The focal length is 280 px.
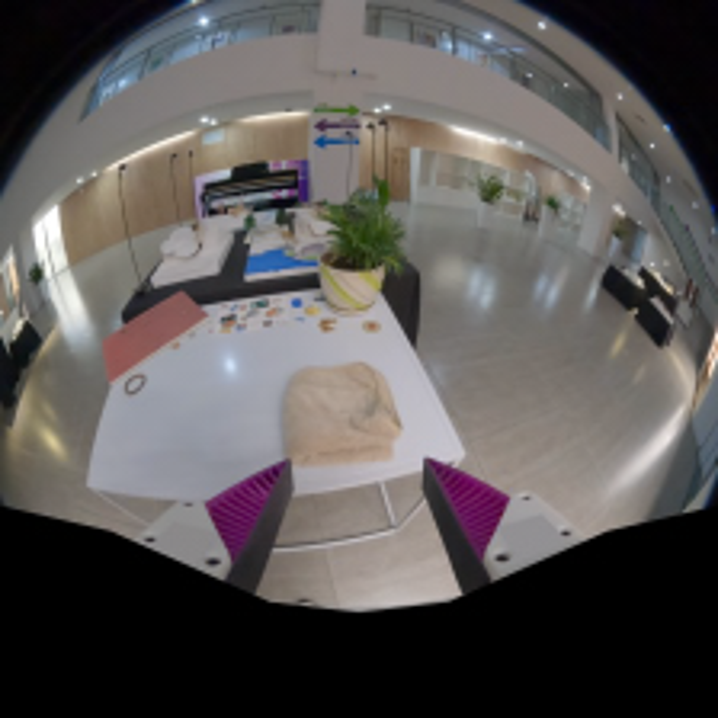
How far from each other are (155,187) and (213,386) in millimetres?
6093

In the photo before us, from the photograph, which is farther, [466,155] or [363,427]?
[466,155]

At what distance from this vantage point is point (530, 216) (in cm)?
556.7

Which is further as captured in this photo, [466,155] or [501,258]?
[466,155]

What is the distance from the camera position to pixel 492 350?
193.3 centimetres

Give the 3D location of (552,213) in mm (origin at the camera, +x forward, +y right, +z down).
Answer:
(4457, 4317, -3231)

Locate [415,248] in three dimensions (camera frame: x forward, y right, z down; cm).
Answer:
(332.2, 70.4, -138.7)

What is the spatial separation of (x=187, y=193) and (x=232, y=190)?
7.602ft

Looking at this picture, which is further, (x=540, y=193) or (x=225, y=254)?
(x=540, y=193)

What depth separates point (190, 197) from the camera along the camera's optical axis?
416.4 centimetres

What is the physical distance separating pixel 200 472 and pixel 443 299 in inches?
93.94

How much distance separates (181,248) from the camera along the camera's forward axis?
96.0cm

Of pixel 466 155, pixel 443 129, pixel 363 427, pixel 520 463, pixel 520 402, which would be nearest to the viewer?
pixel 363 427

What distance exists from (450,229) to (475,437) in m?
3.856

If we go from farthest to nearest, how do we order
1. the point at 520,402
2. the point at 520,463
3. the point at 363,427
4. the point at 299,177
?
1. the point at 299,177
2. the point at 520,402
3. the point at 520,463
4. the point at 363,427

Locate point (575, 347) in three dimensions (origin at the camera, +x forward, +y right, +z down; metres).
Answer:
(2.032, 2.011, -0.095)

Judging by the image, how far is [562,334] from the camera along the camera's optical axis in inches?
85.00

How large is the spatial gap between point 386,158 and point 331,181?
252.7 centimetres

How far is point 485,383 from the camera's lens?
1.696 m

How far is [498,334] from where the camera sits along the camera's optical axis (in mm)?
2085

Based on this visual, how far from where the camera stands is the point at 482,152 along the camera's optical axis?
4594mm

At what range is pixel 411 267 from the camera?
1033 mm

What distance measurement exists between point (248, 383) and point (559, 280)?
13.911 ft
